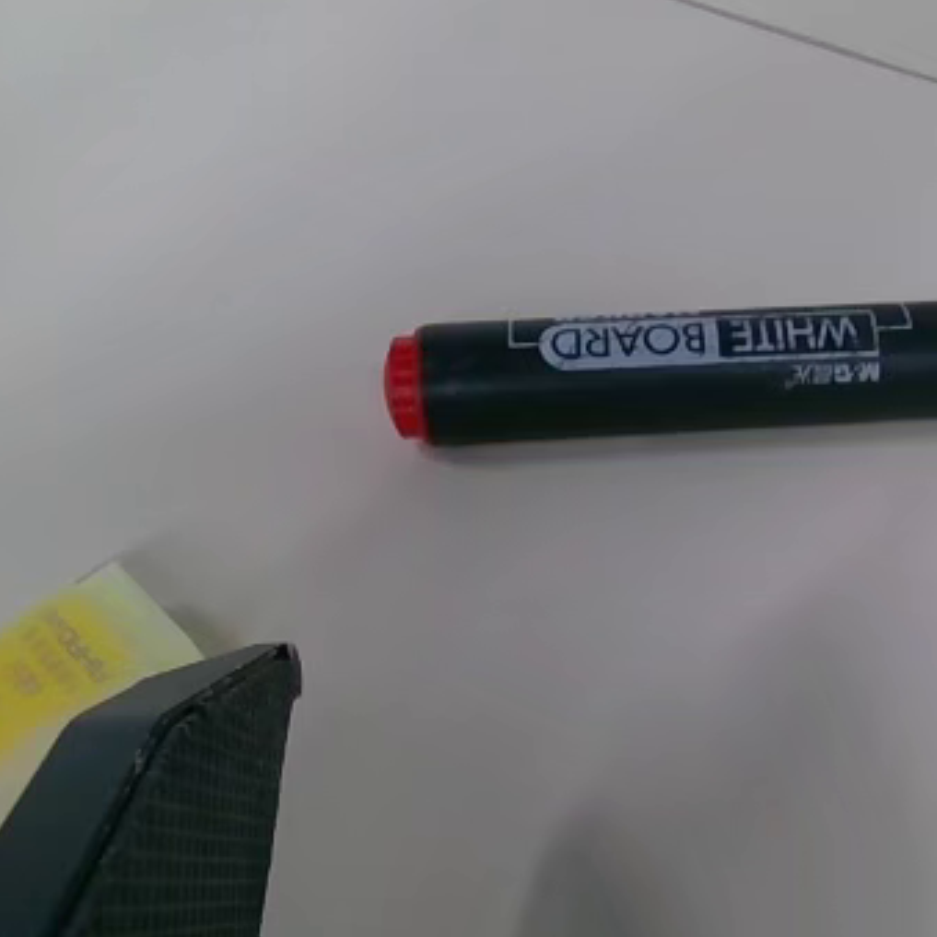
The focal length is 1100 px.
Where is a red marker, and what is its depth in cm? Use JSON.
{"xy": [468, 382], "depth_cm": 16.1}
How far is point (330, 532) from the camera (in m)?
0.162
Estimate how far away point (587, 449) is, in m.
0.170
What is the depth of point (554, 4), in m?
0.247
